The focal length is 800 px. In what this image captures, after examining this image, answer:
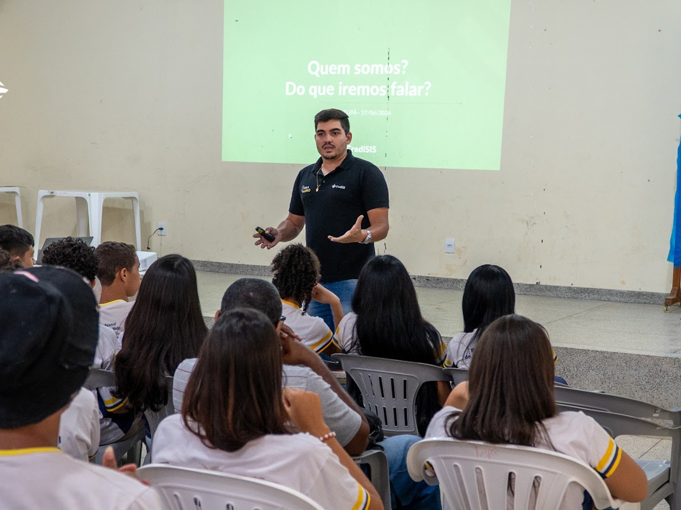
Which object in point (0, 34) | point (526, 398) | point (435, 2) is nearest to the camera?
point (526, 398)

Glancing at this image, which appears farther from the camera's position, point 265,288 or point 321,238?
point 321,238

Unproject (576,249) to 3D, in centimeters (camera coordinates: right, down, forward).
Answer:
(183, -5, 627)

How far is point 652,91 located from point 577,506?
15.9 feet

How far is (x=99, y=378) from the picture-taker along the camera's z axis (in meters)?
2.41

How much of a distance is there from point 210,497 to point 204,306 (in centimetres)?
399

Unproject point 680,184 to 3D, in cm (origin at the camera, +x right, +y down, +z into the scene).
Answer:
(237, -49, 563)

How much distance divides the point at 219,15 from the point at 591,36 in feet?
10.4

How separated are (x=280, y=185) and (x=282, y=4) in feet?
5.07

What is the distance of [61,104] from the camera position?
7745 mm

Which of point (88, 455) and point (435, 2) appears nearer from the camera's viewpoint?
point (88, 455)

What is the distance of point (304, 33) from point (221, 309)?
509cm

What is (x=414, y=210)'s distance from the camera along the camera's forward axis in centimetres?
672

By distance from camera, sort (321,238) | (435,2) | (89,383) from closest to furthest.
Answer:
(89,383), (321,238), (435,2)

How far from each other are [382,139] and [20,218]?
371 cm

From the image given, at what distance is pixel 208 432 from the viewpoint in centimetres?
149

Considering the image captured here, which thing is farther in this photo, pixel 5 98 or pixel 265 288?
pixel 5 98

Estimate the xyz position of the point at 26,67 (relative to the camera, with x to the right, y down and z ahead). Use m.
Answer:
(-3.09, -1.84, 7.85)

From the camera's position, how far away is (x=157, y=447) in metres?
1.63

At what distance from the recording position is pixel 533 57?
623 centimetres

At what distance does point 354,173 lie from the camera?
3849mm

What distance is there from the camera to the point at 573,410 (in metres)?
2.29

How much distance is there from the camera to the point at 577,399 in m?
2.34
